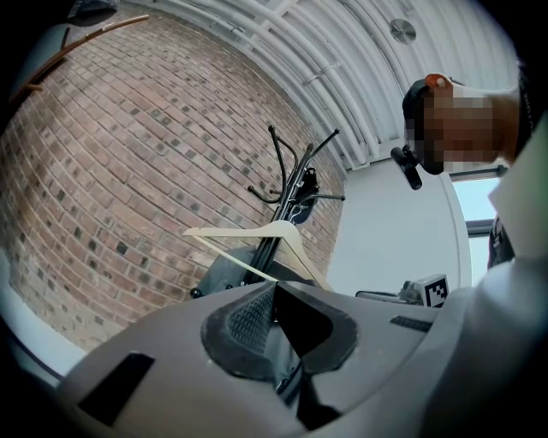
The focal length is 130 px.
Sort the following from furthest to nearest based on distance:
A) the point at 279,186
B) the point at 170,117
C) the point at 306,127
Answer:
the point at 306,127
the point at 279,186
the point at 170,117

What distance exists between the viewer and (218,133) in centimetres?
55.5

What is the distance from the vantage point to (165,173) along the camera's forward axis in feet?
1.360

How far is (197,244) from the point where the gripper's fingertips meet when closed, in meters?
0.506

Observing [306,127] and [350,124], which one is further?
[350,124]

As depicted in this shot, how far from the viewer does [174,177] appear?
43.7 centimetres

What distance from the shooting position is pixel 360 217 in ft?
3.836

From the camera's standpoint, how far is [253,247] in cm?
46.8

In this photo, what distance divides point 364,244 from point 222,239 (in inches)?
45.40

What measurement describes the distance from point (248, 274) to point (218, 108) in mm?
822

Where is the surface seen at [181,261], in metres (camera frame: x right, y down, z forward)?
(-0.376, 0.172, 0.442)

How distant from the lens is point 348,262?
1039 mm

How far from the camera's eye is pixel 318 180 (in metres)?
1.075

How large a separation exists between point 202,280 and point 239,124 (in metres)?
0.813

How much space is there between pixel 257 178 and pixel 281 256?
1.566ft

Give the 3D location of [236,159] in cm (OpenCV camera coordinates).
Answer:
(-19.4, -30.6, 61.7)

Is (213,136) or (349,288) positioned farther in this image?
(349,288)

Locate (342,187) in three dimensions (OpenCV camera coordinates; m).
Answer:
(0.811, -0.370, 1.408)

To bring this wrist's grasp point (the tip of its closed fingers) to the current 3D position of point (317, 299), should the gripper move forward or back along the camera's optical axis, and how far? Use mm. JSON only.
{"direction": "back", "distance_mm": 35}

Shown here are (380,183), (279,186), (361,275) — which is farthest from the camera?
(380,183)

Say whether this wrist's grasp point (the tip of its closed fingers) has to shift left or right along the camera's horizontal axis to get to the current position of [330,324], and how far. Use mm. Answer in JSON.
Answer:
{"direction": "right", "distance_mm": 21}

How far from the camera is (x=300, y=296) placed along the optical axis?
0.081 metres

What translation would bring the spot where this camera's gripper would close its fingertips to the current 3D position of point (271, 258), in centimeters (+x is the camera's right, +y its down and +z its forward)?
(-1.8, 5.9, 24.4)

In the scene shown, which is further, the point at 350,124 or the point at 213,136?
the point at 350,124

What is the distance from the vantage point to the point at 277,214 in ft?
1.287

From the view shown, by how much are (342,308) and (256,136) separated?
2.793 feet

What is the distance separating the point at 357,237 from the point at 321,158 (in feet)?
2.719
